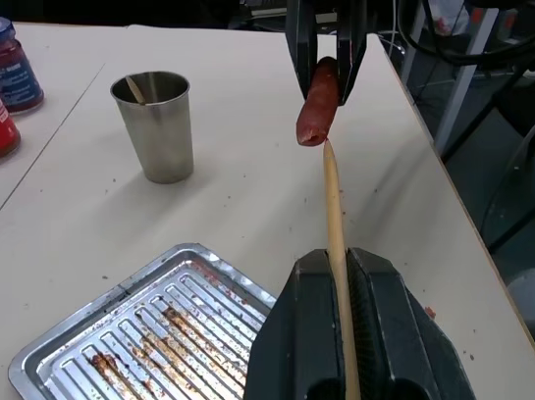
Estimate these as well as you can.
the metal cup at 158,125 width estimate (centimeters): 5.6
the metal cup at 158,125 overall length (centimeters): 9.7
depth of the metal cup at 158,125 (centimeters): 32.4
